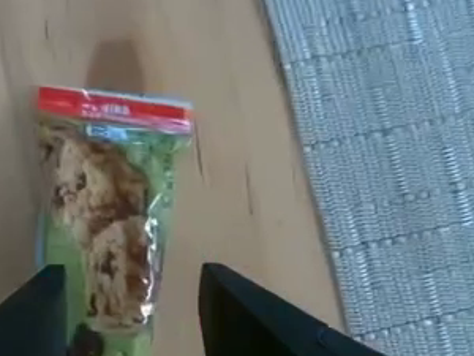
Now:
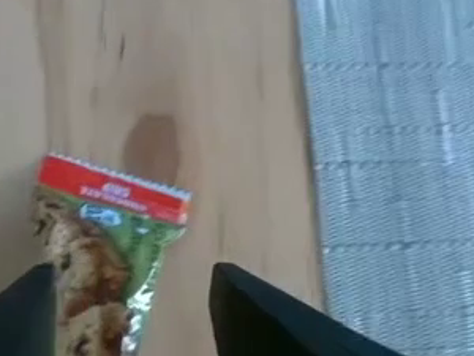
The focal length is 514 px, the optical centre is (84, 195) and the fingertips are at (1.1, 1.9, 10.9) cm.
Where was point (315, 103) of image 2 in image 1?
[274, 3]
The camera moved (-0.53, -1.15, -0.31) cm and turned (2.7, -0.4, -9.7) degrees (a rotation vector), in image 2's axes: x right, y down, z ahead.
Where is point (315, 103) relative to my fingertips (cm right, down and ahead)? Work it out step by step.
Same point in image 1: (274, 3)
Lens distortion: small
With the camera's turn undone = (274, 3) rotated by (-2.7, 0.4, 9.7) degrees = (303, 64)
Parallax in y = 64 - 103 = -39 px
Pixels from centre = 64 - 195 = -131 px
Depth = (focal length × move down - pixels from centre × move ahead) / parallax = (514 × (-1.15) - (-131) × (-0.31)) / (-39) = (-591.1 - 40.61) / (-39) = -631.71 / (-39) = 16.2 cm
Right of the camera = (x - centre x) × depth / focal length = (315 - 84) × 16.2 / 514 = 7.3 cm
Down from the camera = (y - centre y) × depth / focal length = (103 - 195) × 16.2 / 514 = -2.9 cm
From the fingertips = (right, down, depth) - fingertips = (7.3, -2.9, 16.2) - (1.1, 1.9, 10.9) = (6.2, -4.8, 5.3) cm
Between the fingers? no
